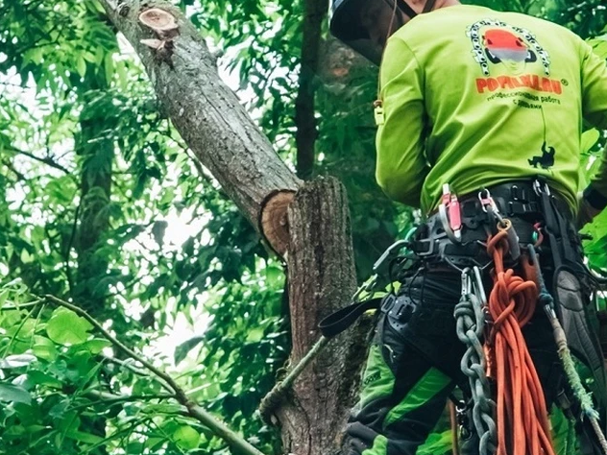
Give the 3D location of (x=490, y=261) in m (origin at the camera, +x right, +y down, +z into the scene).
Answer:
(0.47, 0.09, 6.92)

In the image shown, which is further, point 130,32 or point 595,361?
point 130,32

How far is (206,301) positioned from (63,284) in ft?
3.79

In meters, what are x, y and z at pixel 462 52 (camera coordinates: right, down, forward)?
(0.42, -0.46, 7.21)

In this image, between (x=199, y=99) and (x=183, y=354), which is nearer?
(x=199, y=99)

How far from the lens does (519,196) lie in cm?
701

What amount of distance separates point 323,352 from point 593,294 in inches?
46.0

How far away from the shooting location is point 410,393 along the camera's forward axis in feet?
23.6

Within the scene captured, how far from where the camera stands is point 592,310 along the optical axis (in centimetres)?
700

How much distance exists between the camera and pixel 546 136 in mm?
7183

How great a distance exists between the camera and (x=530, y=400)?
20.1ft

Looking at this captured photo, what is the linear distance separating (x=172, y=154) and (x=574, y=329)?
13712 mm

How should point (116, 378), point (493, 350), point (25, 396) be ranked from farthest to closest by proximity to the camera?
point (116, 378) > point (25, 396) > point (493, 350)

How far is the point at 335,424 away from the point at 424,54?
1217 millimetres

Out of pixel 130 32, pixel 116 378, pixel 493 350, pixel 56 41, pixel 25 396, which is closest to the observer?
pixel 493 350

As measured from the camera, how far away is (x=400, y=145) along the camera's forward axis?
284 inches

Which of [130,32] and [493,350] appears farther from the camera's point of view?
[130,32]

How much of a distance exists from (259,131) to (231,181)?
12.7 inches

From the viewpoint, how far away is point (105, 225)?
22.4 metres

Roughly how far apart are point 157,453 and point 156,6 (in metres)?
1.75

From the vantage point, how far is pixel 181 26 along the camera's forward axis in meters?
10.2

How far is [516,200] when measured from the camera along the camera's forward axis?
699 cm

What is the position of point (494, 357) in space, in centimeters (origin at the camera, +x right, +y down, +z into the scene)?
(45, 31, 644)
